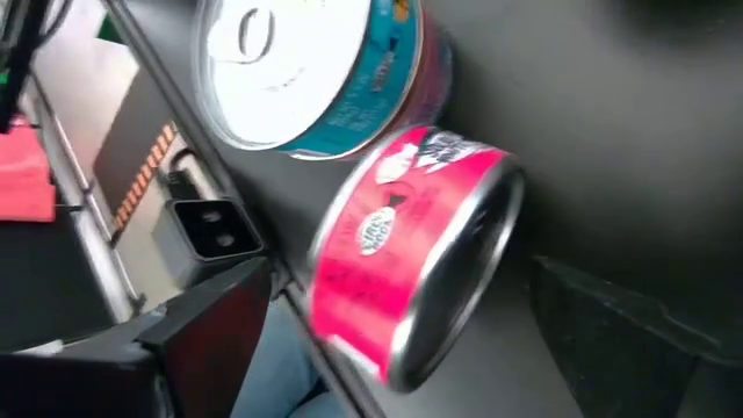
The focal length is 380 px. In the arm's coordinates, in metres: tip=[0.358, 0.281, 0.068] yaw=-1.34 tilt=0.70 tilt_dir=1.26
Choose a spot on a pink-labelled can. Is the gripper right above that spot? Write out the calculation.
Pink-labelled can: at (405, 261)
Where the gripper would land: (405, 273)
Error right in the picture ≈ 0.009 m
Error up in the picture ≈ 0.006 m
Picture right, in the arm's axes = (cos(yaw), sin(yaw)) = (cos(-1.34), sin(-1.34)) = (0.229, -0.973)
Picture up, in the arm's axes = (-sin(yaw), cos(yaw)) = (0.973, 0.229)
Move = error right × picture right + error up × picture up = 0.009 × (0.229, -0.973) + 0.006 × (0.973, 0.229) = (0.008, -0.007) m
Target = tip + move = (0.358, 0.281) + (0.008, -0.007) = (0.366, 0.274) m
Length of the move = √(0.008² + (-0.007)²) = 0.011 m
Lined up (within 0.02 m)? 0.011 < 0.02, so yes
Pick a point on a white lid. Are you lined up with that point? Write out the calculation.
White lid: at (309, 70)
Where the gripper would land: (405, 273)
Error right in the picture ≈ -0.031 m
Error up in the picture ≈ 0.062 m
Picture right, in the arm's axes = (cos(yaw), sin(yaw)) = (cos(-1.34), sin(-1.34)) = (0.229, -0.973)
Picture up, in the arm's axes = (-sin(yaw), cos(yaw)) = (0.973, 0.229)
Move = error right × picture right + error up × picture up = -0.031 × (0.229, -0.973) + 0.062 × (0.973, 0.229) = (0.053, 0.044) m
Target = tip + move = (0.358, 0.281) + (0.053, 0.044) = (0.411, 0.325) m
Length of the move = √(0.053² + 0.044²) = 0.069 m
Lined up (within 0.02 m)? 0.069 ≥ 0.02, so no
